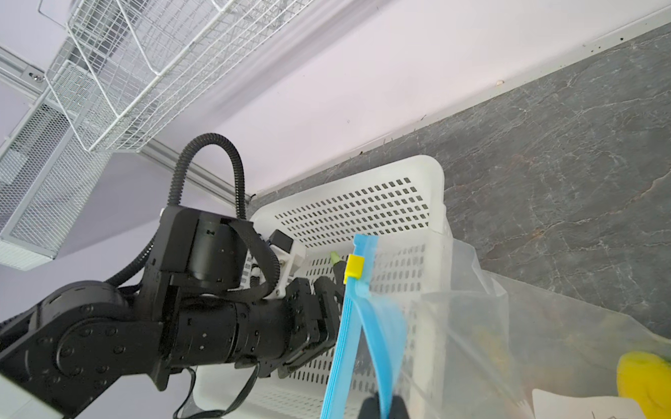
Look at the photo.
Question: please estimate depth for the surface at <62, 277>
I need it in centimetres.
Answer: 64.8 cm

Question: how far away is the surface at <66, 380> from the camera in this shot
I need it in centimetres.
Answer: 23.7 cm

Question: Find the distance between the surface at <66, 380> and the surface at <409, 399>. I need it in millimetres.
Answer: 223 mm

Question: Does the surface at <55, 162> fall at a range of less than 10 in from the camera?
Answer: no

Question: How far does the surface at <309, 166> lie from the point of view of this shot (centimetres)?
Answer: 74.1 cm

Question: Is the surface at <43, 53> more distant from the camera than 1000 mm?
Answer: no

